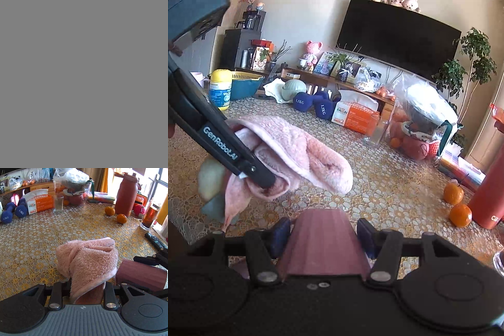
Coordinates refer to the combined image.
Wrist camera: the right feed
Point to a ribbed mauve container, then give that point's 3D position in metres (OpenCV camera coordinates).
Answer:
(322,240), at (-0.008, 0.040, 0.101)

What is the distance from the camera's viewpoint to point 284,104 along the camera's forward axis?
61.2 centimetres

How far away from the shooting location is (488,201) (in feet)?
1.095

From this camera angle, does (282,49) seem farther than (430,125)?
Yes

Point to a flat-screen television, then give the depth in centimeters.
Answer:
[400, 38], 150.4 centimeters

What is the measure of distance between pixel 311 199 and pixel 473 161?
1.695m

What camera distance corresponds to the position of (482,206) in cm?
34.8

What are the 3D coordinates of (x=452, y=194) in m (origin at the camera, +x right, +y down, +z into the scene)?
(0.263, 0.056, 0.374)

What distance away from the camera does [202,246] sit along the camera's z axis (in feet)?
0.215

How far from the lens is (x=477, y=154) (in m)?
1.365

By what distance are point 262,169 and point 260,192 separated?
30 millimetres

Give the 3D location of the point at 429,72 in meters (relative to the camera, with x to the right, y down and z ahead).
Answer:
(0.894, -0.907, 1.506)

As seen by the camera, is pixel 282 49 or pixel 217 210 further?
pixel 282 49

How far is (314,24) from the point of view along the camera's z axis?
1.836 meters

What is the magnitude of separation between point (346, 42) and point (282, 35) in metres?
0.963

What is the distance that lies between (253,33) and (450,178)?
285.8 centimetres

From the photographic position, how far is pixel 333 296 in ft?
0.152

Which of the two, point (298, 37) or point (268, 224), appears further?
point (298, 37)

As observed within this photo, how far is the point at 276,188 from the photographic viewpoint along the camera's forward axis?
17.9 cm
